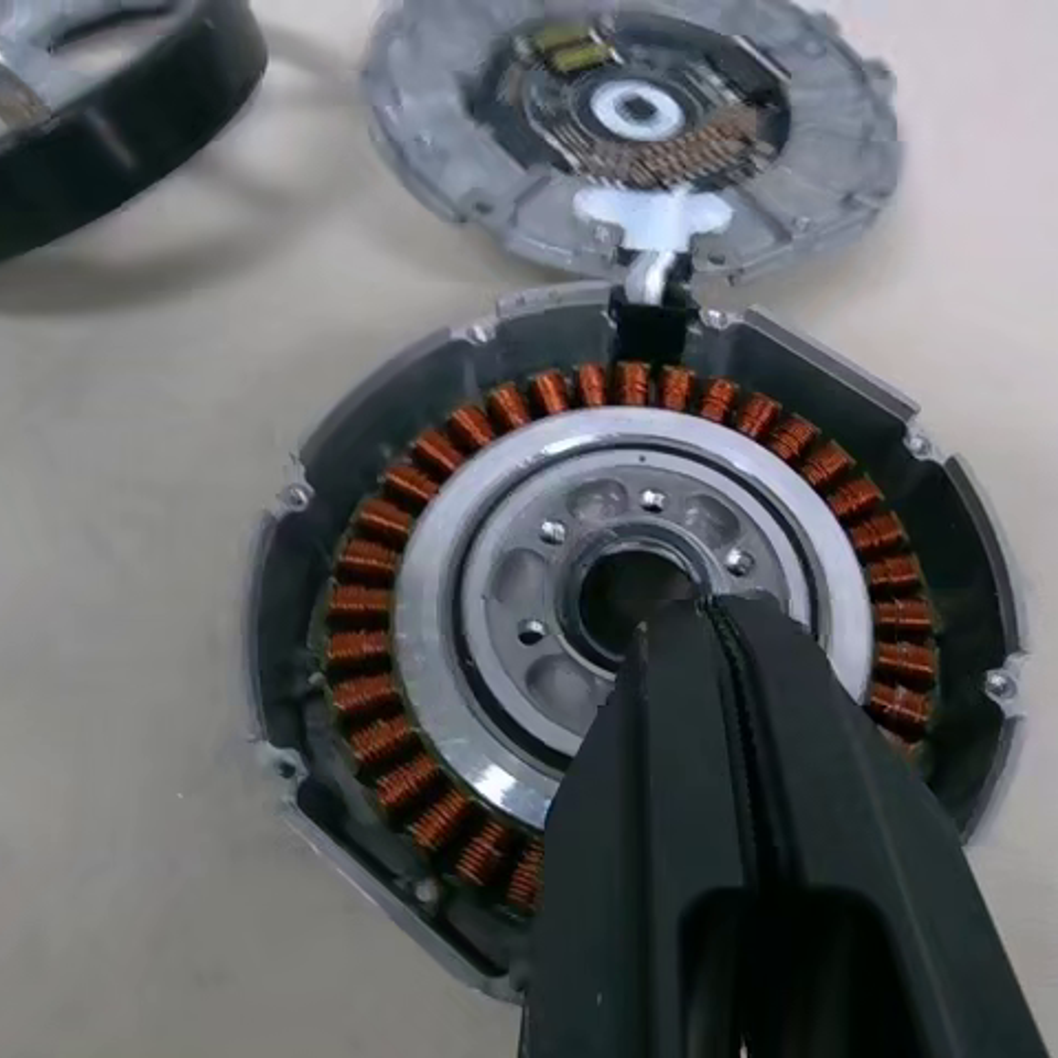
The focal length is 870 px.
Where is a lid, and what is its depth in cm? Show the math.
Location: (671, 137)
Edges: (382, 149), (900, 149)
Span in pixels = 900 - 382 = 518 px
Actual span: about 9.0 cm
Distance from the camera = focal length * actual span / span in pixels = 870 * 9.0 / 518 = 15.1 cm
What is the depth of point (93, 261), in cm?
15.1
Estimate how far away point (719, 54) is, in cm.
16.4
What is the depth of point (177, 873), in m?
0.110
